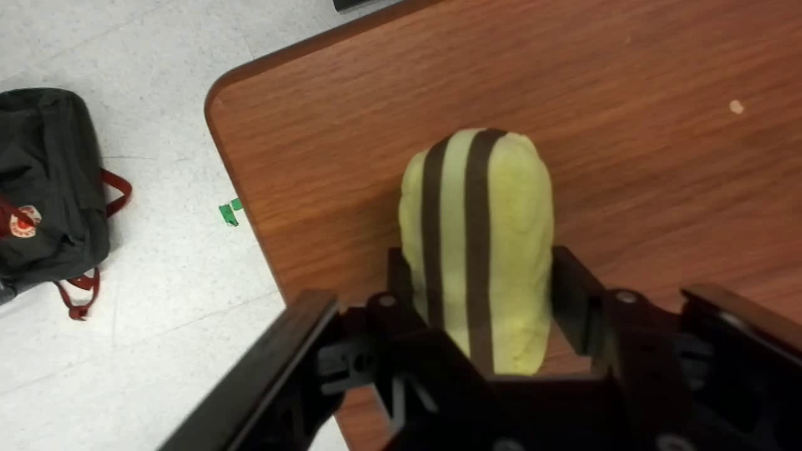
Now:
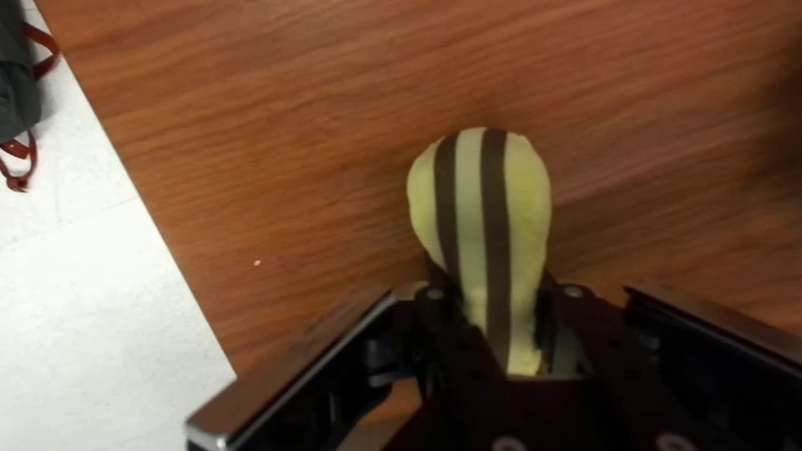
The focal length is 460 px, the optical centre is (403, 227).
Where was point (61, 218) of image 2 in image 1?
[116, 343]
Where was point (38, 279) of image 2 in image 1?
[87, 404]
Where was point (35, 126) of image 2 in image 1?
[103, 261]
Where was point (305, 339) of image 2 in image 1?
on the gripper
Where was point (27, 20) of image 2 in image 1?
[104, 166]
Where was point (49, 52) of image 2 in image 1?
[120, 193]
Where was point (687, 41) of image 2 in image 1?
out of view
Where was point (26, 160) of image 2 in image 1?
[89, 291]
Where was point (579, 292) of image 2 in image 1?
on the gripper
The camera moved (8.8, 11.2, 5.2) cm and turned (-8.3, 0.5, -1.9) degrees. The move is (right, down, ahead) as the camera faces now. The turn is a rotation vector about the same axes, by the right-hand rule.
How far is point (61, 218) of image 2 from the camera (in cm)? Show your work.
In image 1: (116, 343)
Lens distortion: small
Corrected for the turn = (116, 343) rotated by (8.3, -0.5, 1.9) degrees = (115, 265)
Shift in x = 115 - 61 = 54 px
Pixels from centre = 115 - 403 = -288 px
Depth = (focal length * move right - pixels from centre * move ahead) / shift = (460 * 8.8 - (-288) * 5.2) / 54 = (4048 - (-1497.6)) / 54 = 5545.6 / 54 = 102.7 cm
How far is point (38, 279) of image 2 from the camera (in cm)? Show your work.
In image 1: (87, 404)
Lens distortion: small
Corrected for the turn = (87, 404) rotated by (8.3, -0.5, 1.9) degrees = (90, 322)
Shift in x = 90 - 38 = 52 px
Pixels from centre = 90 - 403 = -313 px
Depth = (focal length * move right - pixels from centre * move ahead) / shift = (460 * 8.8 - (-313) * 5.2) / 52 = (4048 - (-1627.6)) / 52 = 5675.6 / 52 = 109.1 cm
